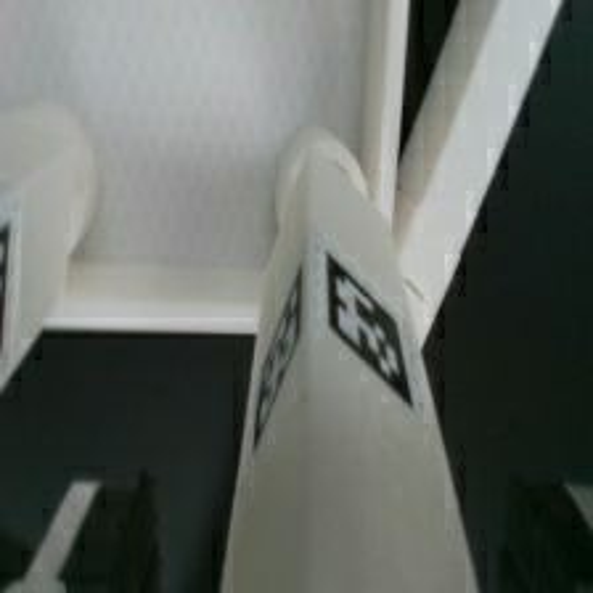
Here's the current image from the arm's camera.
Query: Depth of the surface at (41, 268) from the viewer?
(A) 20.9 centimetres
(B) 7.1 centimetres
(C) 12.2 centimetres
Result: (C)
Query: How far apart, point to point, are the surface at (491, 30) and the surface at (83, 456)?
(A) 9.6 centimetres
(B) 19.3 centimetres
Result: (B)
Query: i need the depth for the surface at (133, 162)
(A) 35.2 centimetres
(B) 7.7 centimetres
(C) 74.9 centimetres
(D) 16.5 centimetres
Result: (D)
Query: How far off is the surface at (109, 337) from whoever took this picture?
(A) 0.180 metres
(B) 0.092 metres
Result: (A)
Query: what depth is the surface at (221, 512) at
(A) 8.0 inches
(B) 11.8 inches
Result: (A)
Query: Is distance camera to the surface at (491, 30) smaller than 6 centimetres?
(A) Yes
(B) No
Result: (B)
